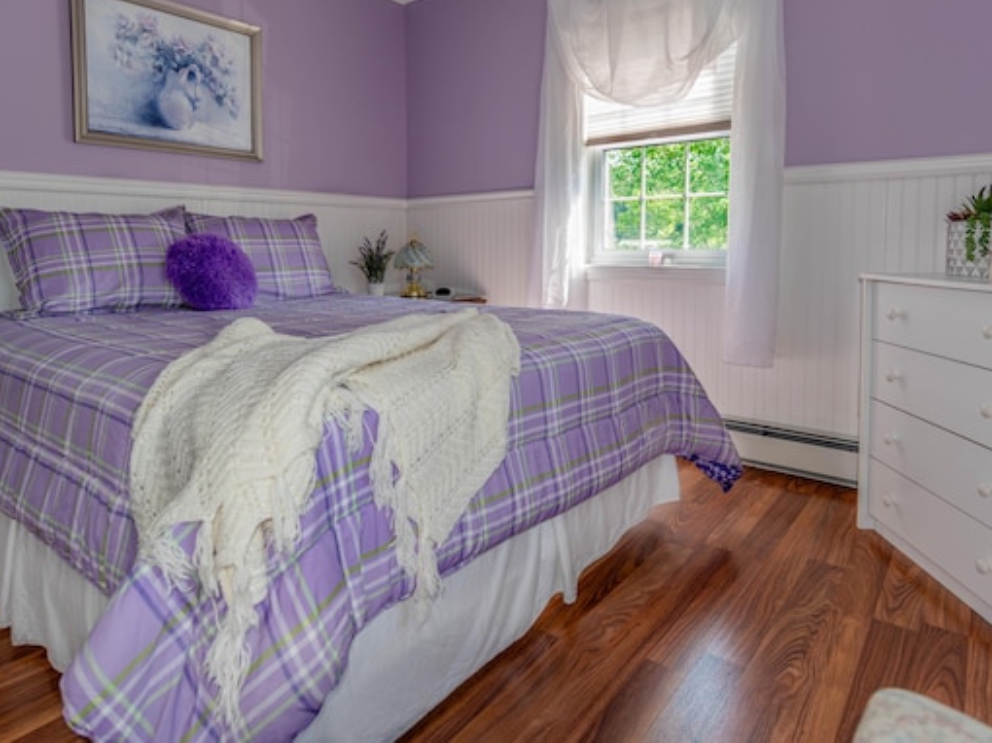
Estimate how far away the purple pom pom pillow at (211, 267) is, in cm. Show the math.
Edge pixels: (165, 273), (255, 273)
Physical size ≈ 31.9 cm
Apparent size = 255 − 165 = 90 px
Focal length ≈ 690 px
Depth = focal length × physical size / apparent size = 690 × 31.9 / 90 = 244.6 cm
